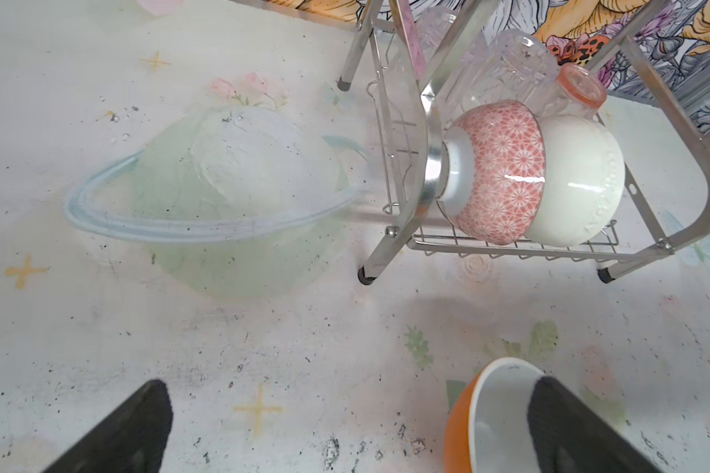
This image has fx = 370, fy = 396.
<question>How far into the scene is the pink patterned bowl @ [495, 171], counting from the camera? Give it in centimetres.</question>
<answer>27.0 centimeters</answer>
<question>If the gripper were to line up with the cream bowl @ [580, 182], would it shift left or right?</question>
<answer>right</answer>
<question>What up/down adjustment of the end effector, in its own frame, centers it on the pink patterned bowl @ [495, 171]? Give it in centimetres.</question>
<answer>down 2.1 centimeters</answer>
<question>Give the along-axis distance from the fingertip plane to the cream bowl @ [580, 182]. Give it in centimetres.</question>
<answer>19.8 centimeters</answer>
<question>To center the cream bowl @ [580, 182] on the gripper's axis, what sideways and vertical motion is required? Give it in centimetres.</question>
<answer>right 18.2 centimeters, down 3.6 centimeters</answer>
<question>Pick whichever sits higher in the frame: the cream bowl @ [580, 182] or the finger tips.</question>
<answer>the cream bowl @ [580, 182]</answer>
